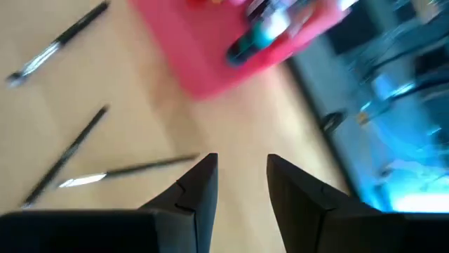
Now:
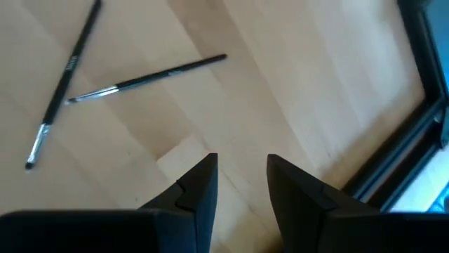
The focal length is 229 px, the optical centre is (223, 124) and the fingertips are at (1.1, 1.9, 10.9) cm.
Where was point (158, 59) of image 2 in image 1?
[142, 152]
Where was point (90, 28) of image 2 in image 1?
[90, 128]
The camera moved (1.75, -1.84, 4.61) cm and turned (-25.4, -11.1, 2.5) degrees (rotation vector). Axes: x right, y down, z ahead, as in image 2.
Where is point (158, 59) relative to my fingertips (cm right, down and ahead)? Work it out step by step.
Same point in image 1: (142, 152)
Lens distortion: small
Without the rotation = (142, 152) rotated by (25.4, 11.1, -2.5) degrees = (187, 51)
Parallax in x = 187 − 158 = 29 px
Pixels from centre = 187 − 223 = -36 px
Depth = (focal length × move right − pixels from centre × move ahead) / parallax = (229 × 1.75 − (-36) × 4.61) / 29 = (400.75 − (-165.96)) / 29 = 566.71 / 29 = 19.5 cm
Right of the camera = (x − centre x) × depth / focal length = (158 − 223) × 19.5 / 229 = -5.5 cm
Down from the camera = (y − centre y) × depth / focal length = (59 − 124) × 19.5 / 229 = -5.5 cm
From the fingertips = (right, down, depth) − fingertips = (-5.5, -5.5, 19.5) − (1.1, 1.9, 10.9) = (-6.6, -7.4, 8.6) cm
Would the fingertips close on that exact spot? no
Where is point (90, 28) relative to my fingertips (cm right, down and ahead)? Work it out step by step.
Same point in image 1: (90, 128)
Lens distortion: small
Without the rotation = (90, 128) rotated by (25.4, 11.1, -2.5) degrees = (134, 30)
Parallax in x = 134 − 90 = 44 px
Pixels from centre = 134 − 223 = -89 px
Depth = (focal length × move right − pixels from centre × move ahead) / parallax = (229 × 1.75 − (-89) × 4.61) / 44 = (400.75 − (-410.29)) / 44 = 811.04 / 44 = 18.4 cm
Right of the camera ≈ -10.9 cm
Down from the camera ≈ -7.8 cm
From the fingertips = (right, down, depth) − fingertips = (-10.9, -7.8, 18.4) − (1.1, 1.9, 10.9) = (-12.0, -9.7, 7.5) cm
Would the fingertips close on that exact spot? no
